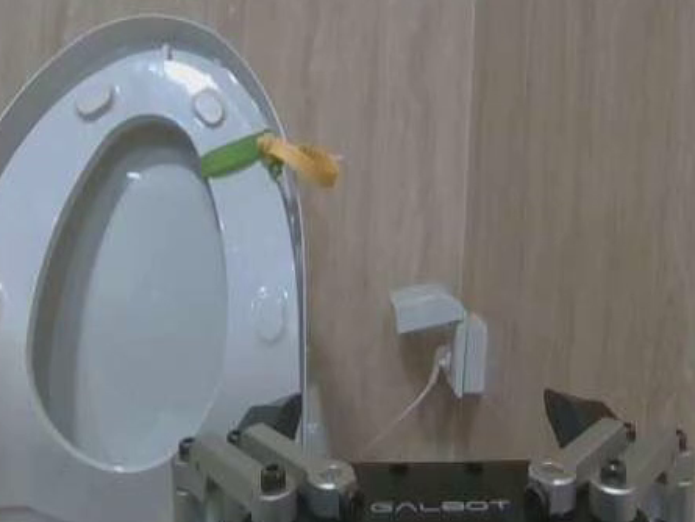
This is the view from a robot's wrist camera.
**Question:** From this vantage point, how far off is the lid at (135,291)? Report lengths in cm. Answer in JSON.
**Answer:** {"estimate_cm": 65.1}

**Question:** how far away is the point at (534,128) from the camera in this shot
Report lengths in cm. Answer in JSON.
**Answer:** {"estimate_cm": 66.6}

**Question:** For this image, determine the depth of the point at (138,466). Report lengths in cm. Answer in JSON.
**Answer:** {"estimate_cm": 64.1}

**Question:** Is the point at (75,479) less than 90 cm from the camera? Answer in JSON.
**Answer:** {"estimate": true}

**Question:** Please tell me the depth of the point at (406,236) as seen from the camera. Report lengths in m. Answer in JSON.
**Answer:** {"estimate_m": 0.968}

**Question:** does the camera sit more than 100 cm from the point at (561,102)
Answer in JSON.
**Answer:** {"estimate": false}

